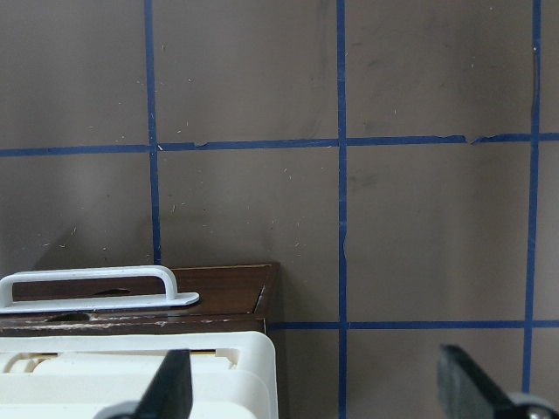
more distant: pixel (103, 349) or pixel (125, 225) ... pixel (125, 225)
pixel (348, 338) ↔ pixel (541, 94) distance ... 38.9cm
pixel (53, 274) depth from viewpoint ... 41.4cm
depth reading for pixel (233, 166) ... 52.4cm
camera depth of pixel (348, 338) ... 53.4cm
pixel (322, 367) depth value ... 53.8cm
range pixel (233, 166) to pixel (53, 274) ... 23.8cm
pixel (541, 94) distance from lens ... 49.7cm
